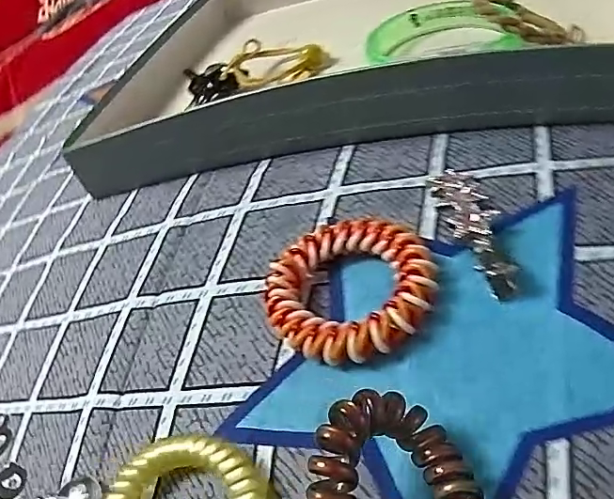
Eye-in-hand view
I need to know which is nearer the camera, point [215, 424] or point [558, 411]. point [558, 411]
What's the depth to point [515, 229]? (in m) 0.175 m
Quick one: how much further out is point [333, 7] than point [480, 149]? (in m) 0.164 m
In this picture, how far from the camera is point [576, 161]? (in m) 0.189 m
